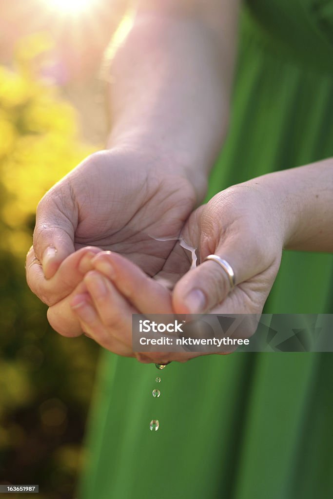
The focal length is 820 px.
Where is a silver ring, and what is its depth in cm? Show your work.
Position in the image: (224, 267)
Opposite edges: (212, 254), (235, 283)
Apparent size = √((235 − 212)² + (283 − 254)²) = 37 px
True size ≈ 1.9 cm
Distance from the camera = focal length × true size ÷ apparent size = 820 × 1.9 ÷ 37 = 42.1 cm
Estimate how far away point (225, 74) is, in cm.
60.6
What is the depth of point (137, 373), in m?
0.632
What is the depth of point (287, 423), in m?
0.536
